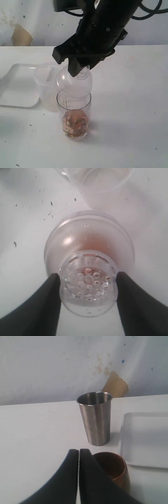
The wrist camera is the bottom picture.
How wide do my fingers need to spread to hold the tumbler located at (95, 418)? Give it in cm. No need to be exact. 7 cm
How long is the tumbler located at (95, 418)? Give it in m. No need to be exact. 0.14 m
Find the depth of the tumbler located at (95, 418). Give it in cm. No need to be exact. 38 cm
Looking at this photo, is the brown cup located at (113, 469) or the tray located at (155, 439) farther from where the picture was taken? the tray
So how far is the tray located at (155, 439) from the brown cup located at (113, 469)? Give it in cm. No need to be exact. 19 cm
